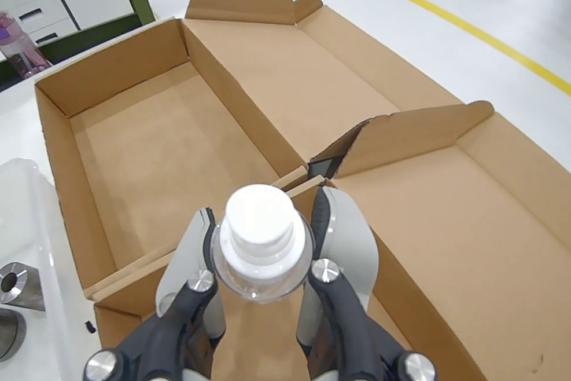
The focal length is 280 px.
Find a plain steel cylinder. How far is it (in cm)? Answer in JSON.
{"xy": [16, 284], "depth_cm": 23.9}
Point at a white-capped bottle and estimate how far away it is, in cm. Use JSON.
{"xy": [262, 241], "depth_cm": 8.4}
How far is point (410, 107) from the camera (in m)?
0.356
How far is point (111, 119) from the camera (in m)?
0.387
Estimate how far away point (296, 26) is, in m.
0.466
